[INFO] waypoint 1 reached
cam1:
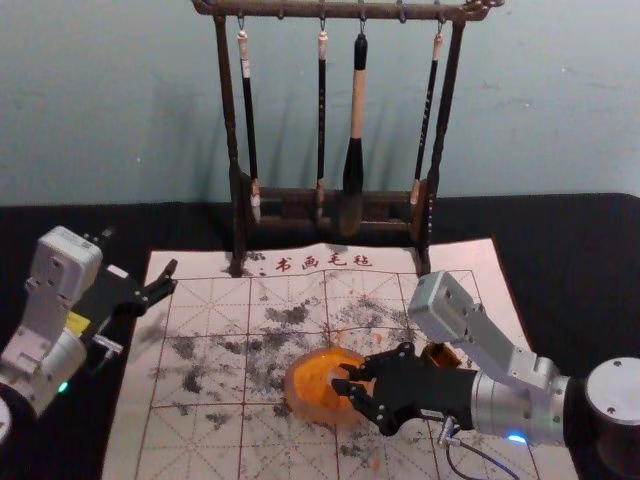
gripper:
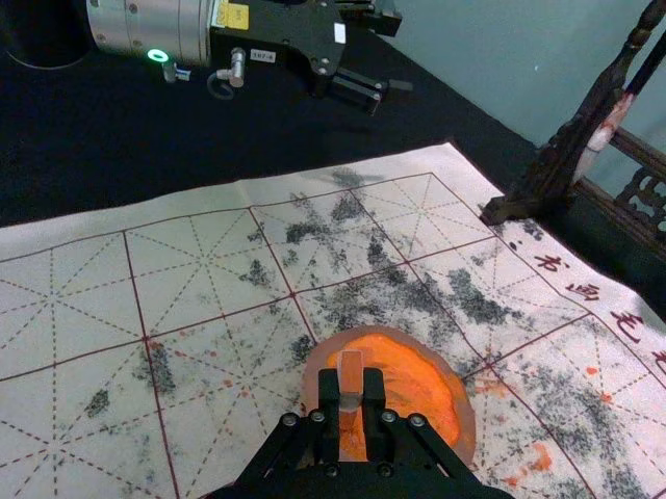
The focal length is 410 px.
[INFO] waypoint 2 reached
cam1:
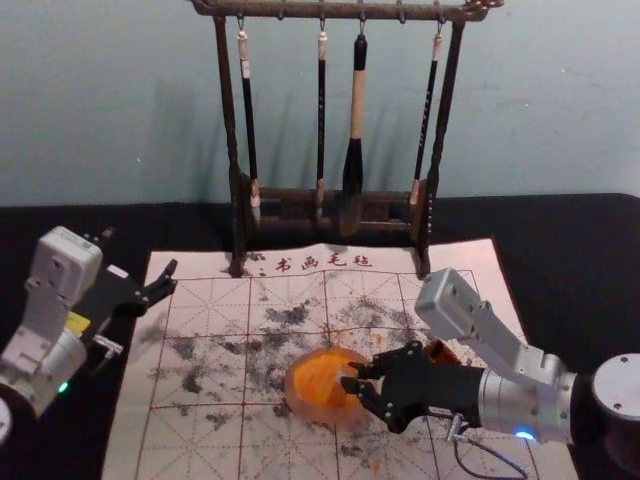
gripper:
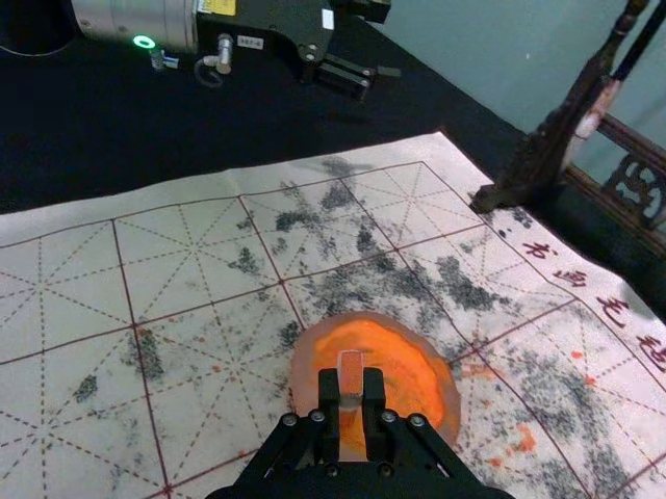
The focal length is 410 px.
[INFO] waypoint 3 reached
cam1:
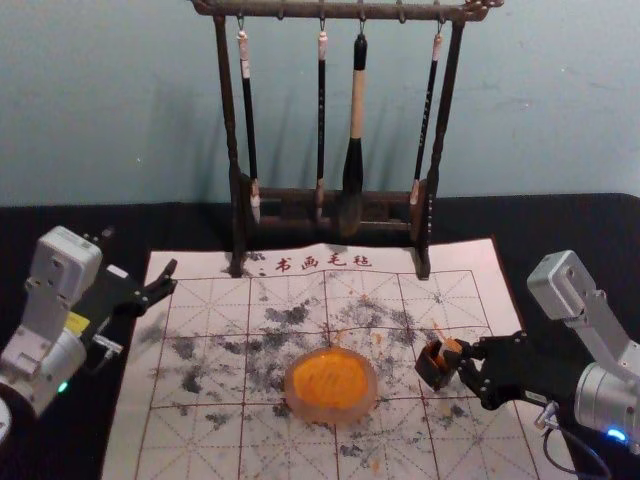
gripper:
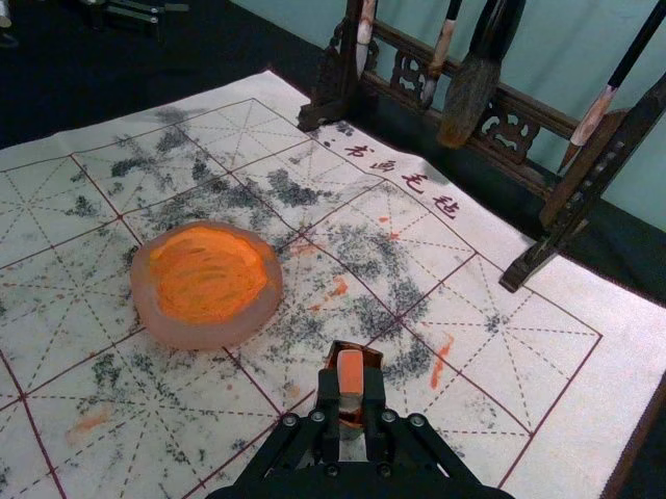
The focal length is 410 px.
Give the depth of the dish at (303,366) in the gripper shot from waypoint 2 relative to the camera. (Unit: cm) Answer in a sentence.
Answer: The distance between the lens and the dish at (303,366) in the gripper shot from waypoint 2 is 23.6 cm.
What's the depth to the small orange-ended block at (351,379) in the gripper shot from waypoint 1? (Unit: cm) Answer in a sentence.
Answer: The distance from the camera to the small orange-ended block at (351,379) in the gripper shot from waypoint 1 is 14.9 cm.
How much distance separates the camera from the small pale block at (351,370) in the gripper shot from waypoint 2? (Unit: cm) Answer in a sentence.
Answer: The range from the camera to the small pale block at (351,370) in the gripper shot from waypoint 2 is 15.1 cm.
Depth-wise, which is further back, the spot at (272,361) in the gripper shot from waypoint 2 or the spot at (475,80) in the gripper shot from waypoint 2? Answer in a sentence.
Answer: Ranking the spot at (272,361) in the gripper shot from waypoint 2 and the spot at (475,80) in the gripper shot from waypoint 2 by depth, the farther comes out as the spot at (475,80) in the gripper shot from waypoint 2.
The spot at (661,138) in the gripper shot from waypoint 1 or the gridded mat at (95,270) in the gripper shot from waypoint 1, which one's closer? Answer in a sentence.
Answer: Comparing the gridded mat at (95,270) in the gripper shot from waypoint 1 with the spot at (661,138) in the gripper shot from waypoint 1, the nearer to the camera is the gridded mat at (95,270) in the gripper shot from waypoint 1.
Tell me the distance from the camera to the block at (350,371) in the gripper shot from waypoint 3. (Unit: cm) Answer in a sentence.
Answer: The image puts the block at (350,371) in the gripper shot from waypoint 3 at a depth of 15.1 cm.
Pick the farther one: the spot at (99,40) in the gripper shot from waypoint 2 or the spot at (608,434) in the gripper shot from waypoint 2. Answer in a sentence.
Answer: Of the spot at (99,40) in the gripper shot from waypoint 2 and the spot at (608,434) in the gripper shot from waypoint 2, the one sitting further away is the spot at (99,40) in the gripper shot from waypoint 2.
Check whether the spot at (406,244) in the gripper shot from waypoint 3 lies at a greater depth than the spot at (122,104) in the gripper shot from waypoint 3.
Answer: no
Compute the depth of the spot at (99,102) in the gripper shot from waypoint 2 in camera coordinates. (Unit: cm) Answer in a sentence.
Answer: The distance from the camera to the spot at (99,102) in the gripper shot from waypoint 2 is 41.8 cm.
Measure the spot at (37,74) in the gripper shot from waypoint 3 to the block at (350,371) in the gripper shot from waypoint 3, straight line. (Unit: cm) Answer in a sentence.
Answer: distance from the spot at (37,74) in the gripper shot from waypoint 3 to the block at (350,371) in the gripper shot from waypoint 3 is roughly 49.6 cm
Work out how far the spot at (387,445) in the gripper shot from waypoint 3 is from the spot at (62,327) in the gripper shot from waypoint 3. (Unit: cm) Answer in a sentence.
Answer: The segment joining the spot at (387,445) in the gripper shot from waypoint 3 and the spot at (62,327) in the gripper shot from waypoint 3 has a length of 21.4 cm.
